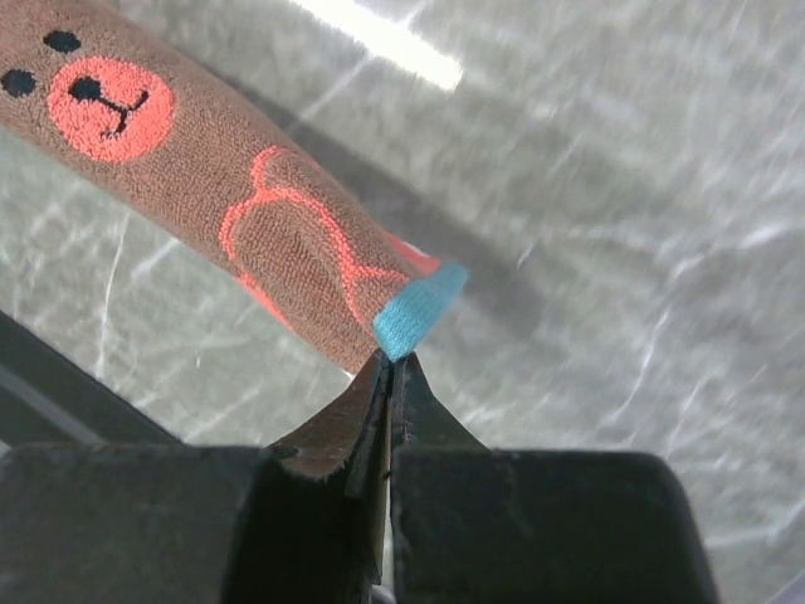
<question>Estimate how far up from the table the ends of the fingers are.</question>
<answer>17.9 cm.</answer>
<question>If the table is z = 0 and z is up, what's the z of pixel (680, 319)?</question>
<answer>0.0 cm.</answer>
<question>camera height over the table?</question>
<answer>31.5 cm.</answer>
